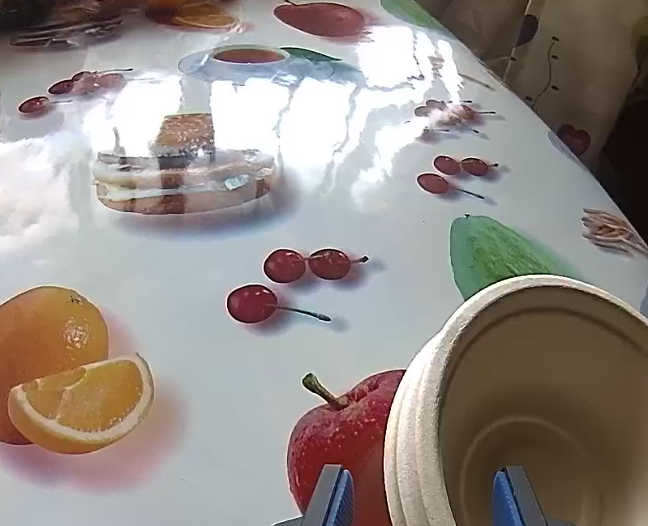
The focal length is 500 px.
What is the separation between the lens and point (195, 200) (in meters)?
0.231

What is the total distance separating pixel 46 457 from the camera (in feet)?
0.457

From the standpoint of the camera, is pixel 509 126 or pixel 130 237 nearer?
pixel 130 237

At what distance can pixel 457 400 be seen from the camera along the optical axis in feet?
0.490

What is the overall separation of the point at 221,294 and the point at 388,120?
0.182 meters

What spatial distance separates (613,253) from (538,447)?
175mm

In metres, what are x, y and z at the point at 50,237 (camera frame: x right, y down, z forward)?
(-0.121, -0.016, 0.198)

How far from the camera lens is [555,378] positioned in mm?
164

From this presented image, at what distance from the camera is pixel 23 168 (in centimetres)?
22.1

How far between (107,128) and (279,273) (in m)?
0.137

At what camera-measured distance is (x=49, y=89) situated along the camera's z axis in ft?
0.883

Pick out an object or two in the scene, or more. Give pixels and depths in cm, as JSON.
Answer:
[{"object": "table", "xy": [195, 151], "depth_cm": 25.5}]

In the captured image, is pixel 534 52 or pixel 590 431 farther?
pixel 534 52

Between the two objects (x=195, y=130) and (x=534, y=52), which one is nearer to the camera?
(x=195, y=130)

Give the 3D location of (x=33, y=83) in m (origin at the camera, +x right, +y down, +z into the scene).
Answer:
(-0.192, -0.123, 0.271)

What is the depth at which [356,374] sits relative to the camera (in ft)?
0.620

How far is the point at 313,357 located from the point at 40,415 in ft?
0.347

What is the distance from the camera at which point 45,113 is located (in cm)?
25.3
